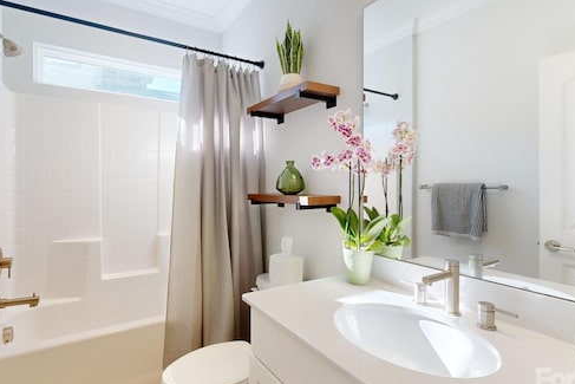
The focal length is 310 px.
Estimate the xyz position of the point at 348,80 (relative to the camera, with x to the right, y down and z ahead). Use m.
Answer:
(0.27, -0.49, 1.37)

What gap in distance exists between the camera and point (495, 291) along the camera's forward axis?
91 cm

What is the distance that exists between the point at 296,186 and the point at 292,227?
0.91ft

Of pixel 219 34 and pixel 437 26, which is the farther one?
pixel 219 34

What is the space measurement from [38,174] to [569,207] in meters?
2.65

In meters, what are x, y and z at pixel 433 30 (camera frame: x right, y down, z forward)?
(0.51, -0.56, 1.08)

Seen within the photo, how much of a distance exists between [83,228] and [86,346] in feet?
2.94

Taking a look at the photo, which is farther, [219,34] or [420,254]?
[219,34]

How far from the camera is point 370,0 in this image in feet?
4.16

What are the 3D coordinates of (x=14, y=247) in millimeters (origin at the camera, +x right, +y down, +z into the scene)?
(-1750, 353, 1950)

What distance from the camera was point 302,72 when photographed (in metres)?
1.62

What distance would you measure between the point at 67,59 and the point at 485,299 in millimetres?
2715

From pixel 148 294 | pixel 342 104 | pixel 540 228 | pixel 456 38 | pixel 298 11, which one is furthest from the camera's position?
pixel 148 294

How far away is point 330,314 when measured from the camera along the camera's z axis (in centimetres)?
93

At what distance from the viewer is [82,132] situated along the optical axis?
2.12 metres

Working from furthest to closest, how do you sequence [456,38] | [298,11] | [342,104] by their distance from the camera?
[298,11] → [342,104] → [456,38]

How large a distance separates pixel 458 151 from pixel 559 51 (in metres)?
0.35

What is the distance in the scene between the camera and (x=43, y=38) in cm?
195

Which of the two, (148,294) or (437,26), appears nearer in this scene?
(437,26)

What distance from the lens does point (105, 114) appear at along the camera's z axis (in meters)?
2.19

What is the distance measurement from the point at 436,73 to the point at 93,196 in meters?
2.23

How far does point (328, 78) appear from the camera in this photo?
4.83 ft

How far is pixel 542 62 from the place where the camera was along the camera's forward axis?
815mm
